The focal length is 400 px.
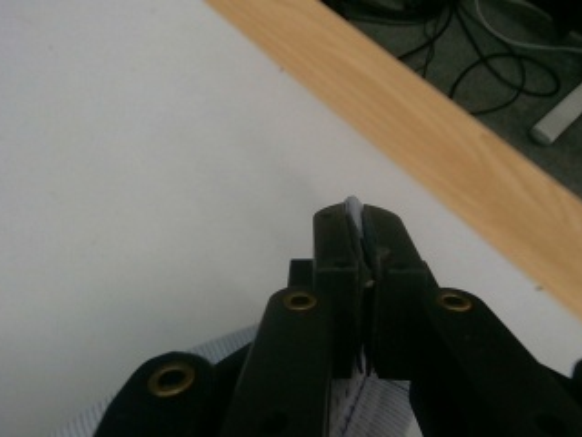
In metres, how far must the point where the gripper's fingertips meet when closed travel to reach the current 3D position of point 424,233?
0.11

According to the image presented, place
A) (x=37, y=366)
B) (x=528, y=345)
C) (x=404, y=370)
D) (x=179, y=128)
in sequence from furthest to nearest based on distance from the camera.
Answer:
1. (x=179, y=128)
2. (x=528, y=345)
3. (x=37, y=366)
4. (x=404, y=370)

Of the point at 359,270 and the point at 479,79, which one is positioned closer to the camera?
the point at 359,270

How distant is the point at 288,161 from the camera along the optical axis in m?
0.22

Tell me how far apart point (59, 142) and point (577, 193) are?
1267 mm

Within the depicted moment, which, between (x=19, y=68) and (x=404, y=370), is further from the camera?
(x=19, y=68)

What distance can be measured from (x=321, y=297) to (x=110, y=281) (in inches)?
5.44

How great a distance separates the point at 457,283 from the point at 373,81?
16.4cm

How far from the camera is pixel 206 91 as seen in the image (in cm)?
23.9

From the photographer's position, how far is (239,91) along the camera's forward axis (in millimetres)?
242

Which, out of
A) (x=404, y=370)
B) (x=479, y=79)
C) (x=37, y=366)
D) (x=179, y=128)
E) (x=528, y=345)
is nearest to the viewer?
(x=404, y=370)

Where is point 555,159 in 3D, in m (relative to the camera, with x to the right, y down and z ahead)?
(0.784, -0.175, 1.120)

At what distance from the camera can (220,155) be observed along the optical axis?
218mm

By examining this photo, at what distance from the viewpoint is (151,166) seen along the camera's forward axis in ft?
0.69

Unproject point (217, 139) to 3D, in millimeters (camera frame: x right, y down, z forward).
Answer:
(-41, -44, 223)

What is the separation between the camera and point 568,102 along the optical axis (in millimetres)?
1192

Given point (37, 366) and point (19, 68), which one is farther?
point (19, 68)

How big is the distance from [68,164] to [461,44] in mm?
1429

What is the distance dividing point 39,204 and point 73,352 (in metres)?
0.07

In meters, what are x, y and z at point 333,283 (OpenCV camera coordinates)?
(0.009, 0.013, 0.079)

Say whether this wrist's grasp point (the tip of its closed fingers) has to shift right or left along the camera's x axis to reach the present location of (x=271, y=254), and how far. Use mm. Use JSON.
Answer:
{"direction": "left", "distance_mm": 24}

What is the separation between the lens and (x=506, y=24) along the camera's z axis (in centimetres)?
138.7

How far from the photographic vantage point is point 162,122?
225 mm

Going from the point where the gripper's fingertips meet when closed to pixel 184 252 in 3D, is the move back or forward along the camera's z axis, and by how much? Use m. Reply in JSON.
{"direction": "forward", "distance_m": 0.079}

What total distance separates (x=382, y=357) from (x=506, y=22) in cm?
169.7

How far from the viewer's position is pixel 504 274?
202 millimetres

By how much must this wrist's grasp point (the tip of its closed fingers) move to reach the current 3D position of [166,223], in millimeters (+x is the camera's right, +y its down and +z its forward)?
(-76, -4, 85)
